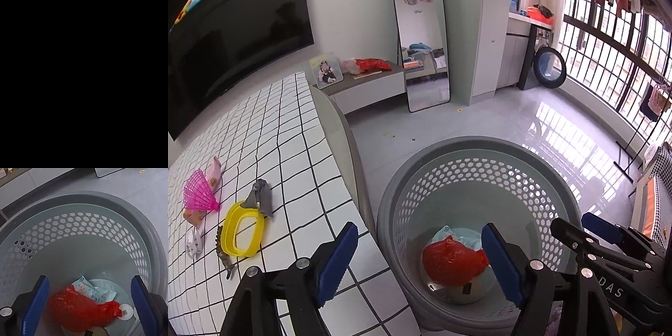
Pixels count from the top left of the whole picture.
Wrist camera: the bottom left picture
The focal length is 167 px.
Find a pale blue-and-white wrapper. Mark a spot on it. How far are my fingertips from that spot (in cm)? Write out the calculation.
Where the fingertips would meet: at (91, 286), depth ≈ 12.9 cm
Pale blue-and-white wrapper: at (94, 289), depth ≈ 39.4 cm
Ahead = object depth − fingertip depth = 39.4 − 12.9 = 26.5 cm
Right of the fingertips ≈ 1.0 cm
Down from the fingertips ≈ 8.0 cm
Total distance = √(ahead² + right² + down²) = √(26.5² + 1.0² + 8.0²) = 27.7 cm
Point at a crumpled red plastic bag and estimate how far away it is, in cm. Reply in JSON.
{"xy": [78, 311], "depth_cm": 31.6}
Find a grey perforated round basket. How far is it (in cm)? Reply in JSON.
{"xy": [88, 197], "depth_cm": 24.3}
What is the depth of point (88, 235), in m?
0.31
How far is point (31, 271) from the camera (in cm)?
31.7
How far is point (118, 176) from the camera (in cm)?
145.8
